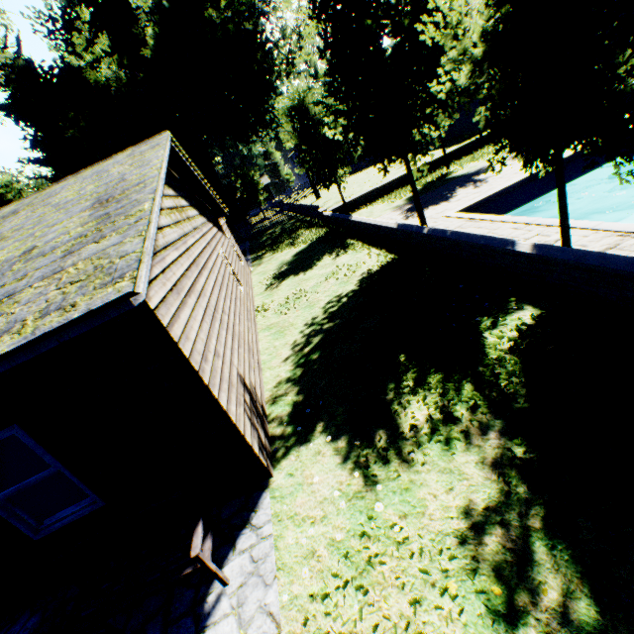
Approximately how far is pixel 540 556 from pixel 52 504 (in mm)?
8578

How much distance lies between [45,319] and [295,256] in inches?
612

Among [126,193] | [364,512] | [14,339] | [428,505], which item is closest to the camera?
[14,339]

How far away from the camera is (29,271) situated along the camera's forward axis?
3.00 meters

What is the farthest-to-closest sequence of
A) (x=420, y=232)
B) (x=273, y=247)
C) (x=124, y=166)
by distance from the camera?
(x=273, y=247) > (x=420, y=232) > (x=124, y=166)

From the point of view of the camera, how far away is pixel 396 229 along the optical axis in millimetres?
10914

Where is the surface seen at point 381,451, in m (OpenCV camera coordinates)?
(0.91, 1.88, 4.43)

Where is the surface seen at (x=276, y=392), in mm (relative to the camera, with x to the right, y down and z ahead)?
(-853, 1611, 6738)

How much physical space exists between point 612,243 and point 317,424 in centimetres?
684

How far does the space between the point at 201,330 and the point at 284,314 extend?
5532mm

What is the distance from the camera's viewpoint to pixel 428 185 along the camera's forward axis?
18.7 meters

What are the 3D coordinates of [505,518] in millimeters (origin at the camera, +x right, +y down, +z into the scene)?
(1885, 2013, 3166)

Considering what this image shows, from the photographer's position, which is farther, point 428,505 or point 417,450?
point 417,450

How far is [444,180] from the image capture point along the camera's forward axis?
18.0 meters

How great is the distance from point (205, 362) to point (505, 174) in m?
15.2

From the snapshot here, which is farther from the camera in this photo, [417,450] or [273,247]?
[273,247]

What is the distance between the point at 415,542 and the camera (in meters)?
3.31

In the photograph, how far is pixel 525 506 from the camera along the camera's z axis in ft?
10.4

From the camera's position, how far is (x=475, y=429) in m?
4.13

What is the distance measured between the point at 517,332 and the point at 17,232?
7.96 metres

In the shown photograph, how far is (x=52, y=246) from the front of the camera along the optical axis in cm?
341

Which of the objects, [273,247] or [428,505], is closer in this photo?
[428,505]

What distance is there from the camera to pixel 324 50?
9.24m
